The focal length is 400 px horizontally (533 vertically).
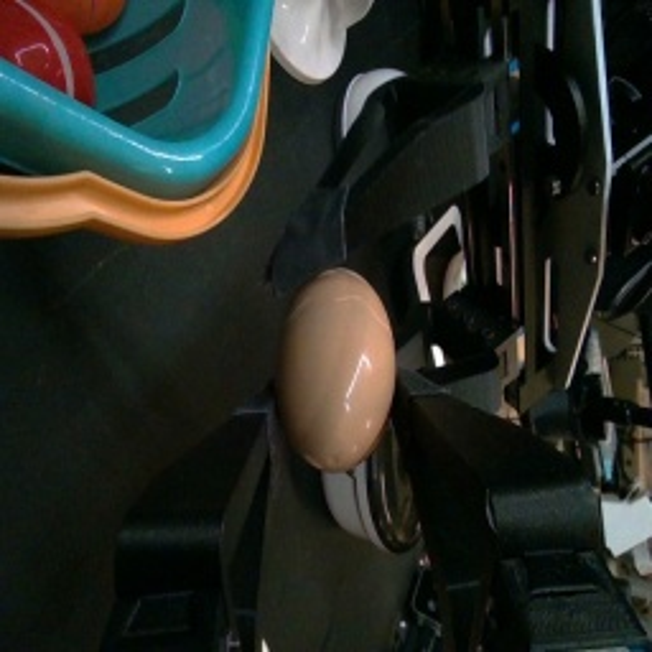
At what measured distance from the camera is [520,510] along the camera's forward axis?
72 mm

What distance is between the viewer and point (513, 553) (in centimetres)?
7.1

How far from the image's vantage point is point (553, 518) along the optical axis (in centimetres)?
7.2

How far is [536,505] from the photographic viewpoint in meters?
0.07

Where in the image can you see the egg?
[334, 373]

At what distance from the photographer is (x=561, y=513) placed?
72 millimetres

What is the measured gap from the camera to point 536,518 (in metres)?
0.07

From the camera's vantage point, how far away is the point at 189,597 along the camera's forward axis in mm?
69
